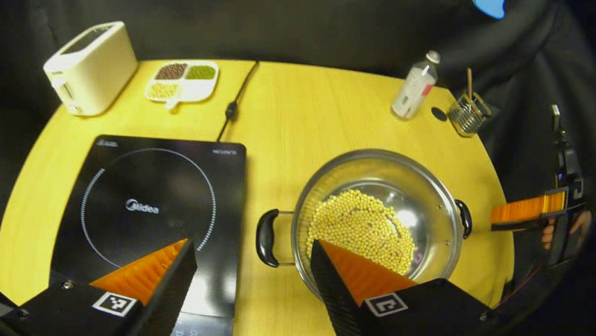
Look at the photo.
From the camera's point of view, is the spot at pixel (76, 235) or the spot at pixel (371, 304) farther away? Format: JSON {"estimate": "spot at pixel (76, 235)"}
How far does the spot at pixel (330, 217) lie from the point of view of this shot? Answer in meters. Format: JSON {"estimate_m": 0.339}
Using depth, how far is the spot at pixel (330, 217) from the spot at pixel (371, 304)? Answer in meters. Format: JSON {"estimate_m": 0.264}
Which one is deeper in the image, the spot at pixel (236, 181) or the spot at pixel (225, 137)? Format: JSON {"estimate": "spot at pixel (225, 137)"}
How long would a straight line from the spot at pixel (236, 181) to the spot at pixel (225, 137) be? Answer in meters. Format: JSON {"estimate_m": 0.133}
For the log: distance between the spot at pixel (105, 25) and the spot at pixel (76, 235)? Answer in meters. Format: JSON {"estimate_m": 0.492}
